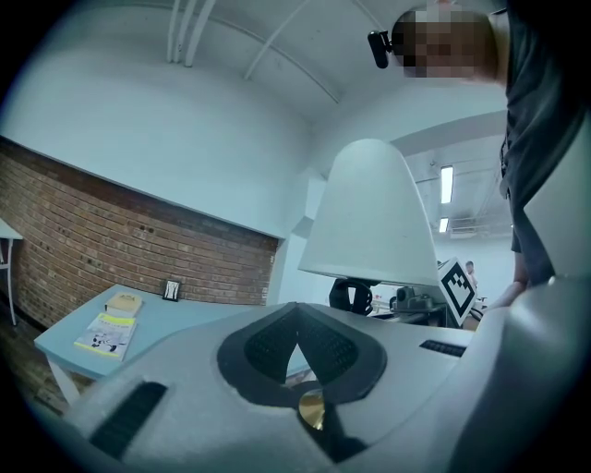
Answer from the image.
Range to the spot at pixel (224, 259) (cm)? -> 107.7 centimeters.
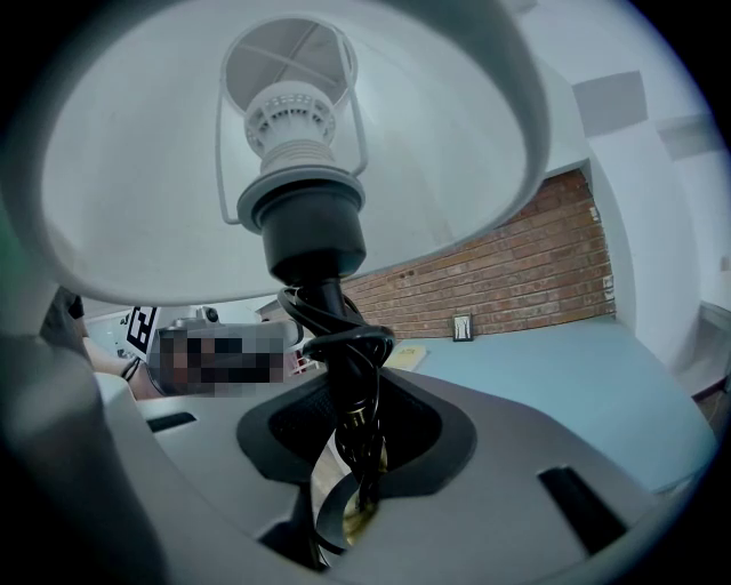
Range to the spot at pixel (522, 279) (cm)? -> 66.9 centimeters.
